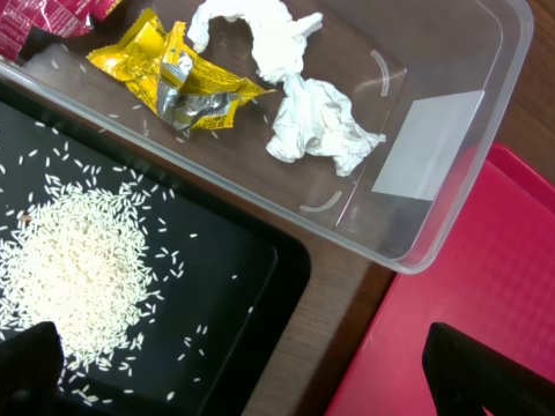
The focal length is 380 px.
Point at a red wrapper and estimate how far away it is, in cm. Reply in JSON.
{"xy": [5, 21], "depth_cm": 21.4}
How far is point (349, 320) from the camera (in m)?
0.33
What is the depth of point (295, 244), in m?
0.27
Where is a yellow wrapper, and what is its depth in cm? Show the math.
Position in the image: (192, 91)
Edges: (126, 33), (233, 122)
Apparent size = √((233 − 126)² + (122 − 33)²) = 139 px
Physical size ≈ 9.0 cm
Depth = focal length × physical size ÷ apparent size = 380 × 9.0 ÷ 139 = 24.6 cm
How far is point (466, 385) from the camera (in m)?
0.08
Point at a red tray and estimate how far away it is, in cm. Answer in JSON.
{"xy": [516, 283], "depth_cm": 37.6}
